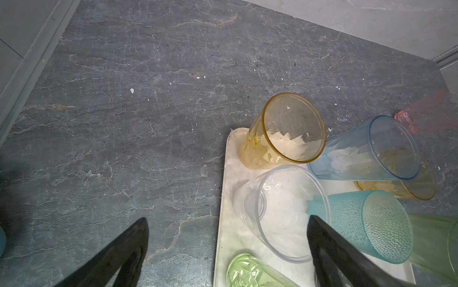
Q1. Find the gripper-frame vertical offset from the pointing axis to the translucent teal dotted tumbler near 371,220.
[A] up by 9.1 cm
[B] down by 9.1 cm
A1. [B]

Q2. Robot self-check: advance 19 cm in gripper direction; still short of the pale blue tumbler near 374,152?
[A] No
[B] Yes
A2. [A]

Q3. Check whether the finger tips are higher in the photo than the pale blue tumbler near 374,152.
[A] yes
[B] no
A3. [B]

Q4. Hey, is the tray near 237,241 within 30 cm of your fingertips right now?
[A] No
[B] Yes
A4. [B]

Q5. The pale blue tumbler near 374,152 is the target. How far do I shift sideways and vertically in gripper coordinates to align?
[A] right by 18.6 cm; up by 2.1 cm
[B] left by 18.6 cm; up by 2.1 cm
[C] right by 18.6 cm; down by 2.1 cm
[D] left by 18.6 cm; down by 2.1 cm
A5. [C]

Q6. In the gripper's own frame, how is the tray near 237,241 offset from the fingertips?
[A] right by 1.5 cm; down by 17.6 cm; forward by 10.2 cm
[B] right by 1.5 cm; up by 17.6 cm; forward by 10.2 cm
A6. [A]

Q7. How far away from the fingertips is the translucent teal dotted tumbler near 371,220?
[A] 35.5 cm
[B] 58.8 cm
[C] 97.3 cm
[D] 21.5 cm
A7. [D]

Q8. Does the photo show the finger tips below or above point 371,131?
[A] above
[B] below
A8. [B]

